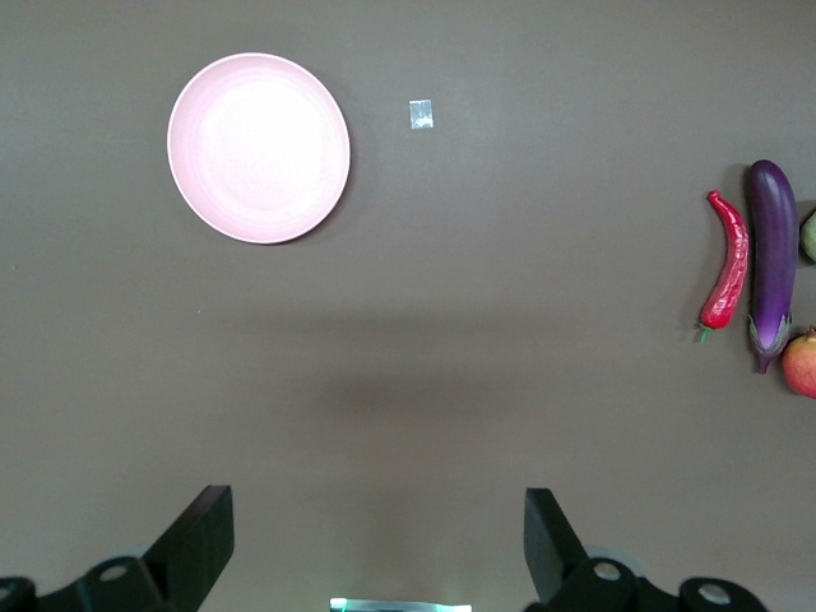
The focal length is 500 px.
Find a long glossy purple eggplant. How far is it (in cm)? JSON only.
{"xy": [772, 200], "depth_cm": 53.5}
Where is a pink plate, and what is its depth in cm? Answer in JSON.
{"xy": [259, 156], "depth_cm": 55.0}
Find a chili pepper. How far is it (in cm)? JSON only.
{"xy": [718, 311], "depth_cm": 56.8}
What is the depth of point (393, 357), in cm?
60.3
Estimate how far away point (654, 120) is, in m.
0.55
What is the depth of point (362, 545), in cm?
65.7
